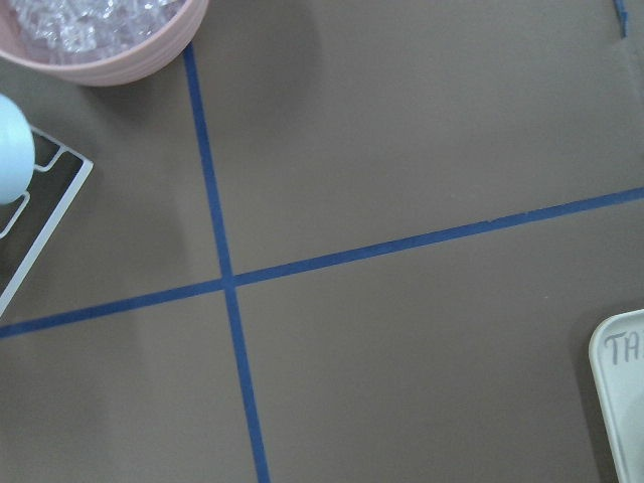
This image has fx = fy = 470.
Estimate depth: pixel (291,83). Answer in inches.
I'd estimate 16.5 in.

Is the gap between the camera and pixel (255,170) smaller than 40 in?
Yes.

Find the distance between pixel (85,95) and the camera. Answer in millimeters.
About 414 mm.

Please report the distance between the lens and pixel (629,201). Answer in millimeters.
I'd say 418 mm.

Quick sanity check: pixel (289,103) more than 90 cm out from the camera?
No.

